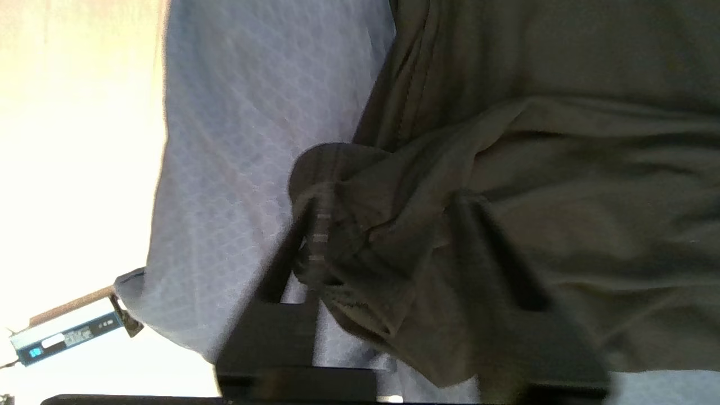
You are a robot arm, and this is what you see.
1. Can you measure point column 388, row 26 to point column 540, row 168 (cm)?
Roughly 9.0 cm.
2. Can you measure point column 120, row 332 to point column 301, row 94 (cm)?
Roughly 80.8 cm.
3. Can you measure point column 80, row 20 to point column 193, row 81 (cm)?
Roughly 81.5 cm.
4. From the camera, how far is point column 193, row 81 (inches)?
Roughly 7.5 in.
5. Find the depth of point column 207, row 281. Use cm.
Roughly 20.7 cm.
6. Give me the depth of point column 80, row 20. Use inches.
Roughly 29.7 in.
